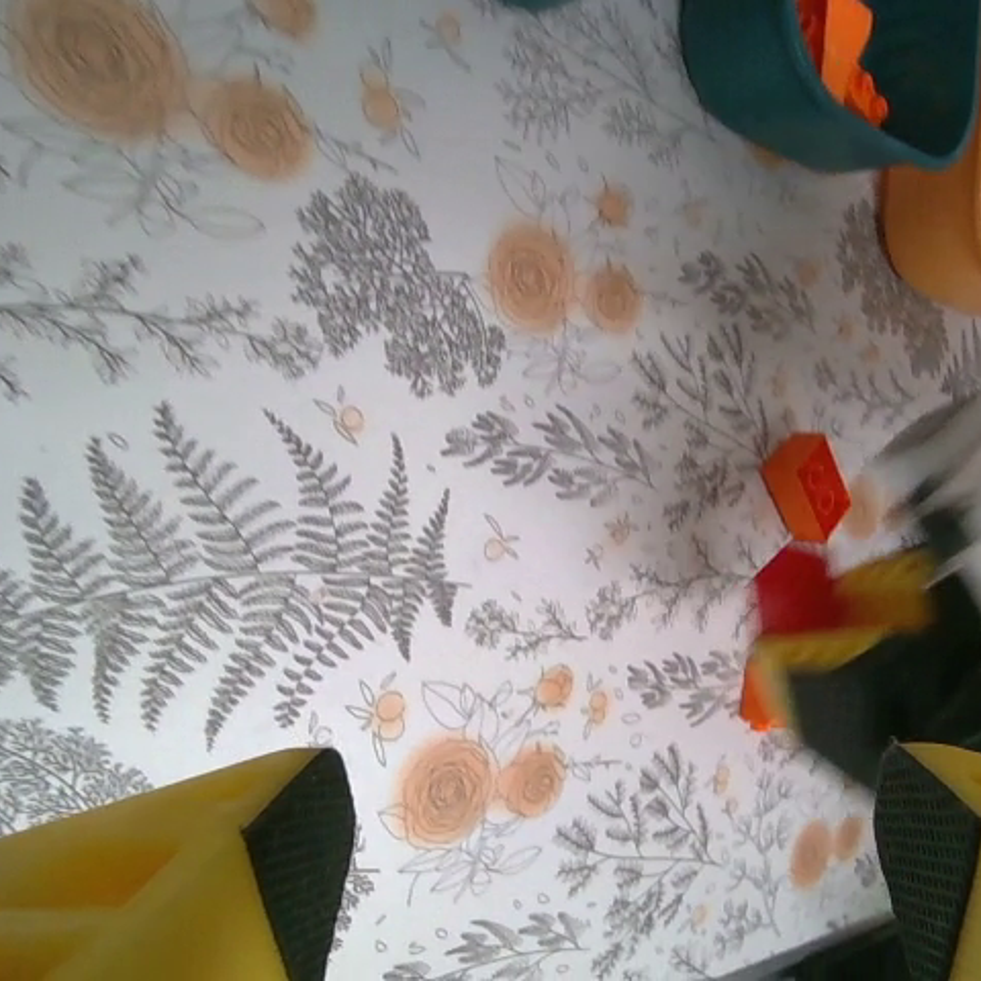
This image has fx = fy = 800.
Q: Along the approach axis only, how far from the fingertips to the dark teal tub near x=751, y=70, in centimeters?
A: Roughly 29.5 centimeters.
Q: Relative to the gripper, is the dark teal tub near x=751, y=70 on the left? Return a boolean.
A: False
